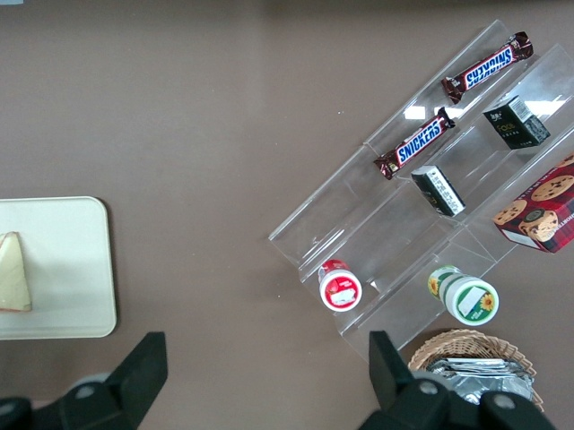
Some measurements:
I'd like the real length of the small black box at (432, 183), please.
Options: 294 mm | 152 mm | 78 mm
78 mm
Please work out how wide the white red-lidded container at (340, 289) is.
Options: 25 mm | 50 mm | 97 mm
50 mm
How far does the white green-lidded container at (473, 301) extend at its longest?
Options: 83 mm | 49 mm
83 mm
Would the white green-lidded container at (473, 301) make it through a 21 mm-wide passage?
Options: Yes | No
No
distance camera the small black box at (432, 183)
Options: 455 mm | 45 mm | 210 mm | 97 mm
455 mm
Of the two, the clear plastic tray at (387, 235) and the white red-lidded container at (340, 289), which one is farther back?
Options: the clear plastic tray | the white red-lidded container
the clear plastic tray
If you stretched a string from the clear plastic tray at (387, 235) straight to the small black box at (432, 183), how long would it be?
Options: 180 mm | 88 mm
180 mm
